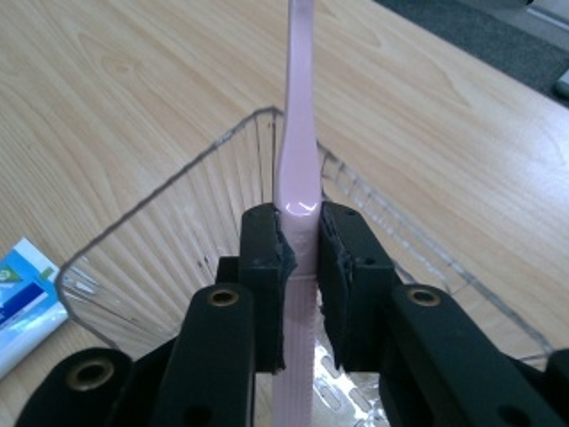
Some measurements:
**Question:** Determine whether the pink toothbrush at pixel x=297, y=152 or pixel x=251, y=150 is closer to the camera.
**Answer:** the pink toothbrush at pixel x=297, y=152

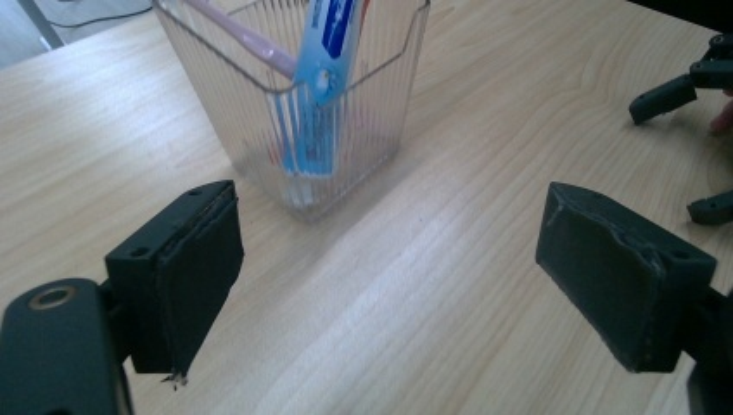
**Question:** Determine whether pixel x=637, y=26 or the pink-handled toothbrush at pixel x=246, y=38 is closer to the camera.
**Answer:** the pink-handled toothbrush at pixel x=246, y=38

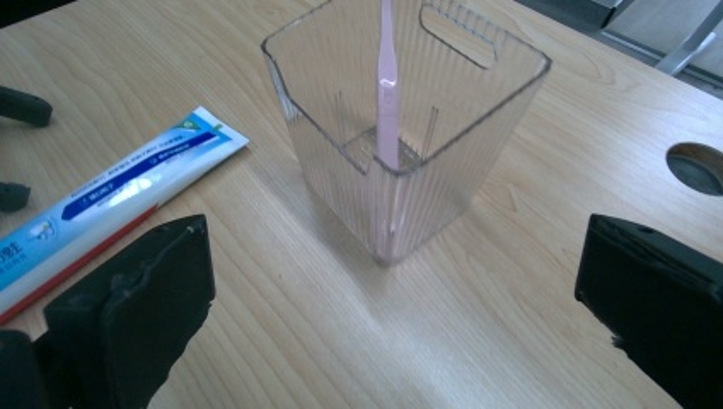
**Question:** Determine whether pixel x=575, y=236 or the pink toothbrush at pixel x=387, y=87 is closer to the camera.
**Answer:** the pink toothbrush at pixel x=387, y=87

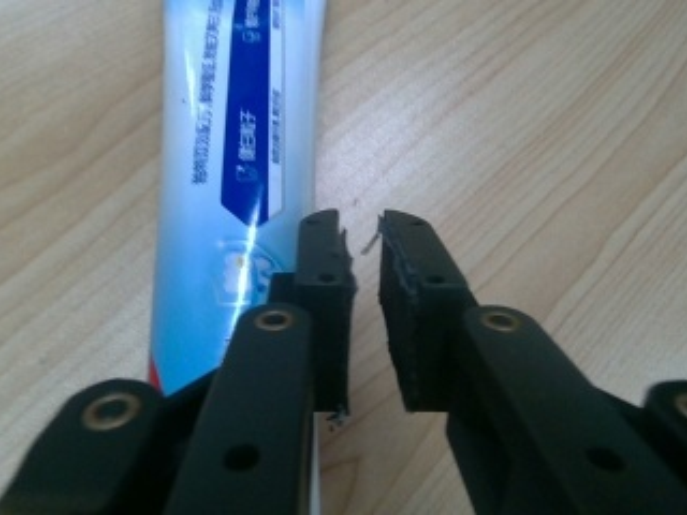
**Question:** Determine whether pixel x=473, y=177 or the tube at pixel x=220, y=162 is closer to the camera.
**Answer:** the tube at pixel x=220, y=162

